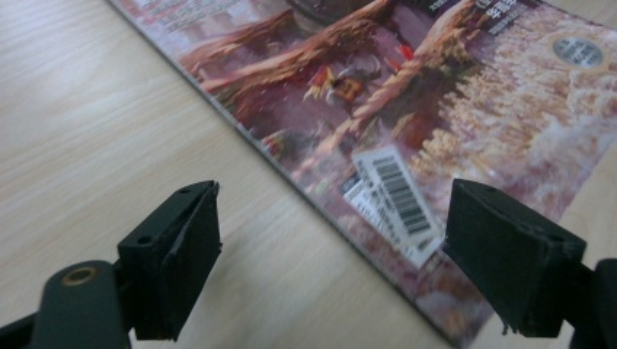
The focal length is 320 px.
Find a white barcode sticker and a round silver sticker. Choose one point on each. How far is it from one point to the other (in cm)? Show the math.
White barcode sticker: at (393, 207), depth ≈ 12.0 cm
Round silver sticker: at (579, 53), depth ≈ 16.5 cm
Offset across the image ≈ 13.4 cm
Depth offset = 16.5 - 12.0 = 4.5 cm
Total distance = √(offset across the image² + depth offset²) = √(13.4² + 4.5²) = 14.1 cm
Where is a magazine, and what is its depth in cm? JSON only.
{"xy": [393, 96], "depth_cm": 14.4}
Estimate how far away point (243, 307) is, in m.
0.104
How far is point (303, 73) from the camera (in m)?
0.148
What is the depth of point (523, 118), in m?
0.141
